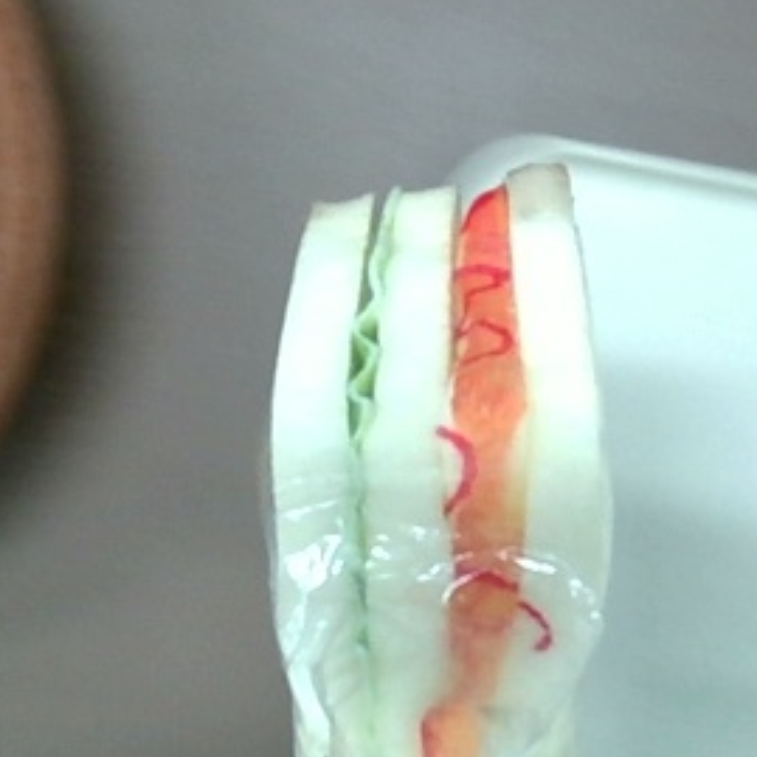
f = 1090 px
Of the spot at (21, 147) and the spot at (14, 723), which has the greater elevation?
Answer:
the spot at (21, 147)
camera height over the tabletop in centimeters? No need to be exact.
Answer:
37cm
